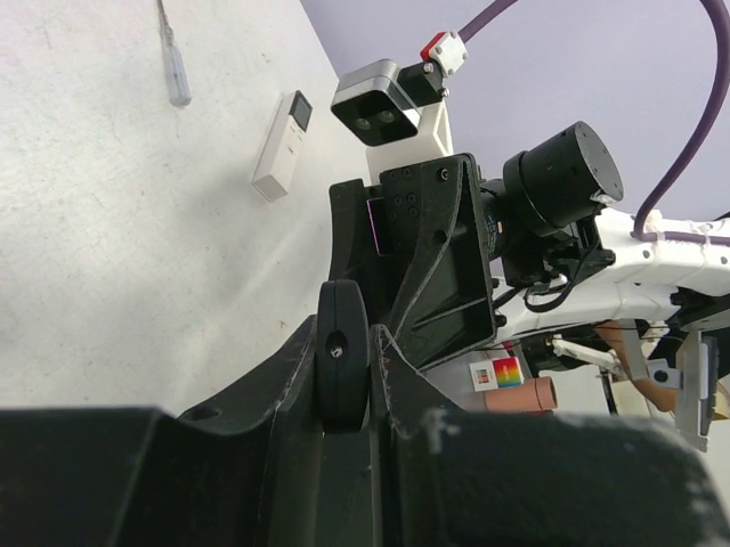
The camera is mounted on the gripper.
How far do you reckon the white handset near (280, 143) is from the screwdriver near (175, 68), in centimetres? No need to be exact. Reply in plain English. Straight-line distance, the white handset near (280, 143) to the screwdriver near (175, 68): 12 cm.
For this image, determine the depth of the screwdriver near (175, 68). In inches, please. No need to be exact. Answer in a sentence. The distance from the camera to the screwdriver near (175, 68) is 14 in.
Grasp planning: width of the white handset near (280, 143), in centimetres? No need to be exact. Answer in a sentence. The real width of the white handset near (280, 143) is roughly 4 cm.
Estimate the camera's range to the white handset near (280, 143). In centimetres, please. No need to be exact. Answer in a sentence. The camera is separated from the white handset near (280, 143) by 45 cm.
